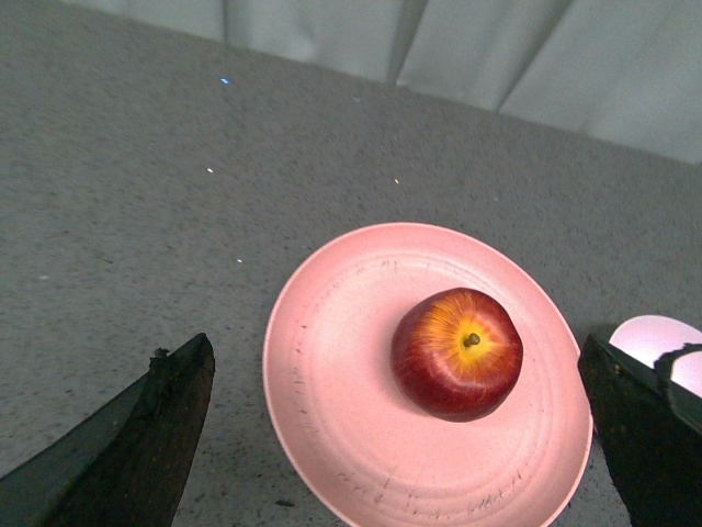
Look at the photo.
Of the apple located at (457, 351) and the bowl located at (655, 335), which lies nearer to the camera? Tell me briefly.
The apple, by the look of it.
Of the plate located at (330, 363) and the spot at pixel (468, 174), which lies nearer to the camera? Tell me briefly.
The plate located at (330, 363), by the look of it.
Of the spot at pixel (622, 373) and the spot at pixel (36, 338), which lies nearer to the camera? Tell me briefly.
The spot at pixel (622, 373), by the look of it.
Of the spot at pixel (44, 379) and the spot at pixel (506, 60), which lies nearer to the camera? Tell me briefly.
The spot at pixel (44, 379), by the look of it.
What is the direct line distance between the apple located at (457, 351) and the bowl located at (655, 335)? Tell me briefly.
Best guess: 195 mm.
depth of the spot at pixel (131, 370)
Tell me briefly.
Somewhere near 281 mm.
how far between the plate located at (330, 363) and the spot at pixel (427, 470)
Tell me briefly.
Around 92 mm, point to point.
